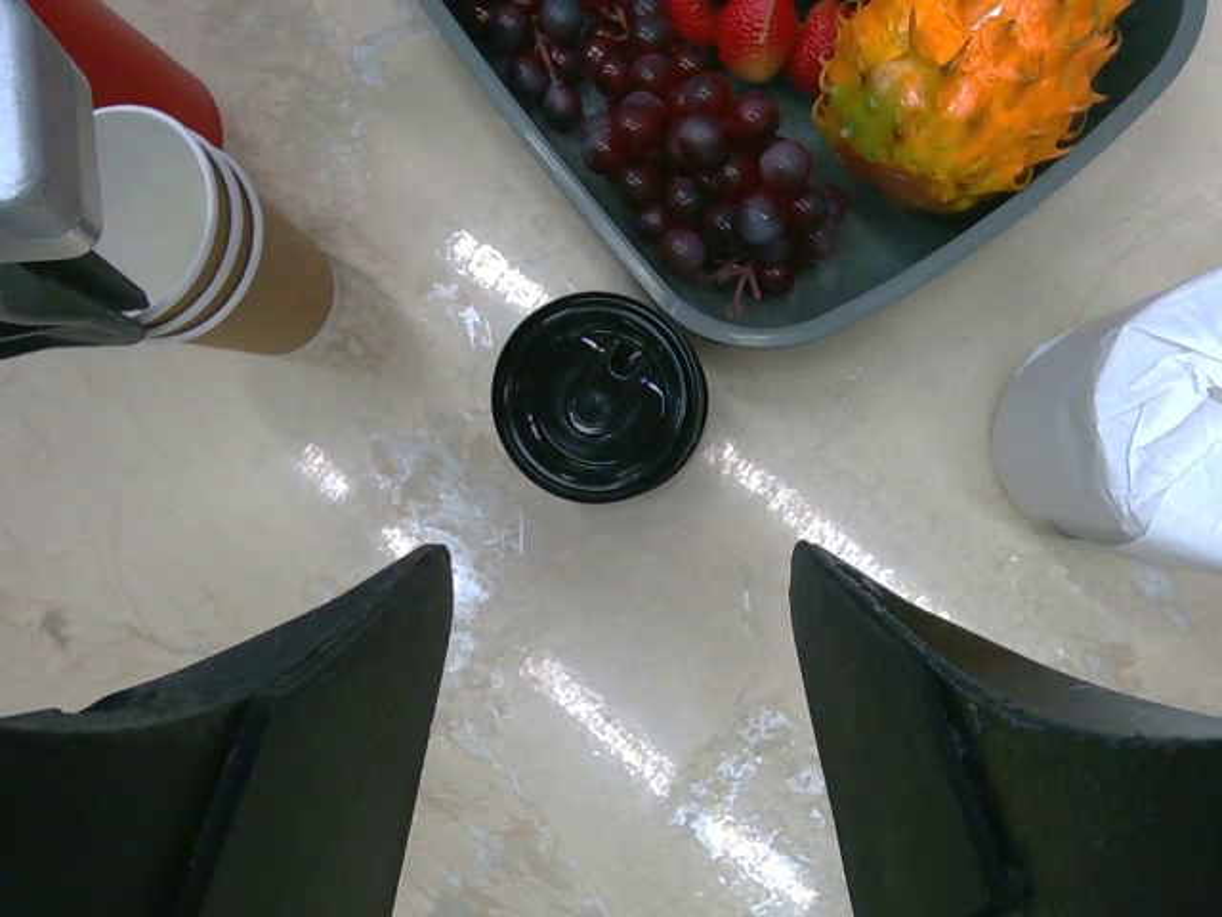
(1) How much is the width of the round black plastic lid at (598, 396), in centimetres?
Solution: 9.3cm
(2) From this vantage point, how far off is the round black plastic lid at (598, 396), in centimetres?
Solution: 34.0cm
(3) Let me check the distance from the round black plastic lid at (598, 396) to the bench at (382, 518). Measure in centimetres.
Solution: 13.5cm
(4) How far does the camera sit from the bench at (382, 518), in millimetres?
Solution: 387mm
